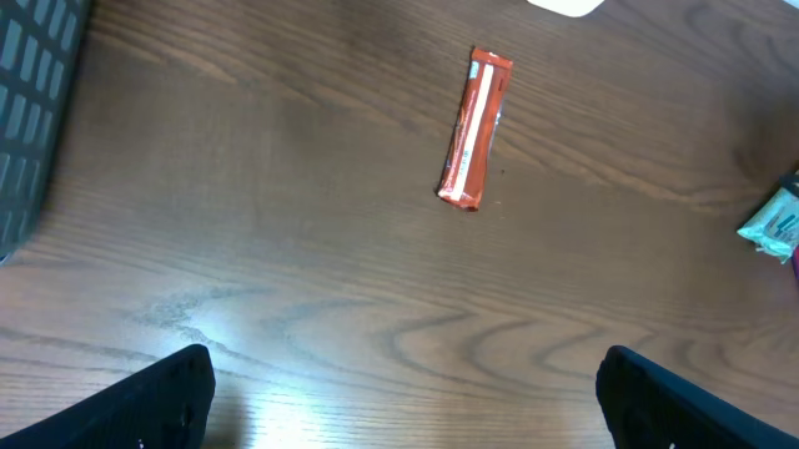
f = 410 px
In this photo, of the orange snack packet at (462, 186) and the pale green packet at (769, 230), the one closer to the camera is the orange snack packet.
